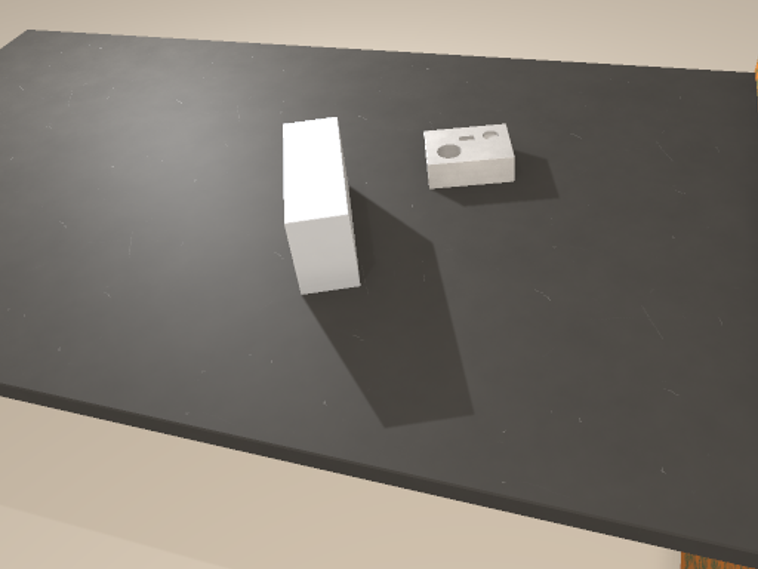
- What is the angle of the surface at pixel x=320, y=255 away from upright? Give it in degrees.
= 0
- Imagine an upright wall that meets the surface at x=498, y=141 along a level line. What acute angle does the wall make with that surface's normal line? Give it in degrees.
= 7
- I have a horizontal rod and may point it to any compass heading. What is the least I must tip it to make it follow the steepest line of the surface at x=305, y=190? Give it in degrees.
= 0
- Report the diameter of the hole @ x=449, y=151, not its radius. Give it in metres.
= 0.04
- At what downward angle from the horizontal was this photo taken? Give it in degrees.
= 44
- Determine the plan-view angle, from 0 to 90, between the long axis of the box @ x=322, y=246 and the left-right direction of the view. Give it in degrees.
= 84
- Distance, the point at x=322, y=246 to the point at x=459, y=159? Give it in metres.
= 0.28
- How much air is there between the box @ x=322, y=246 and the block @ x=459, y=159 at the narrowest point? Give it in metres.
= 0.12
